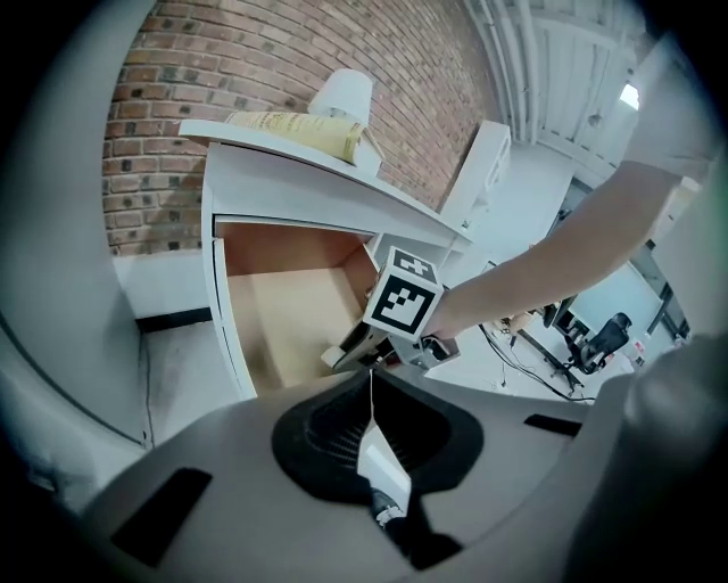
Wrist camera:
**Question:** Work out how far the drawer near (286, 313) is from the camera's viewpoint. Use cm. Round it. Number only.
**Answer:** 30

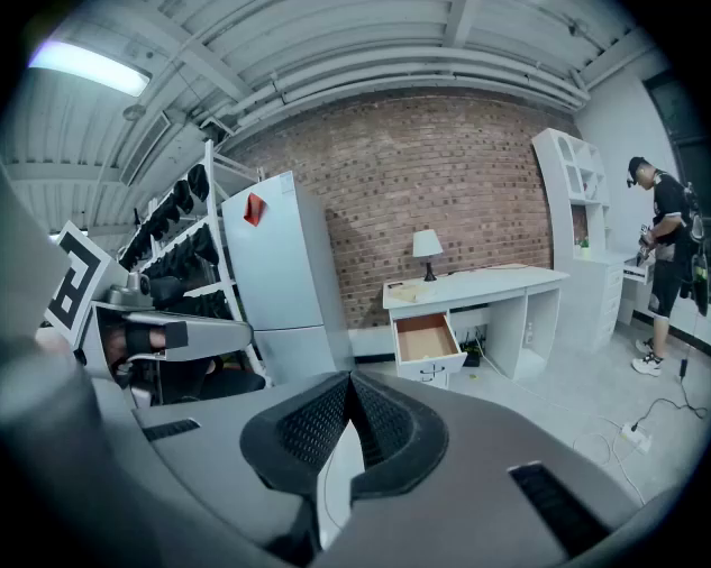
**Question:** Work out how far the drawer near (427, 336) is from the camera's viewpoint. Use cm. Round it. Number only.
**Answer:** 91

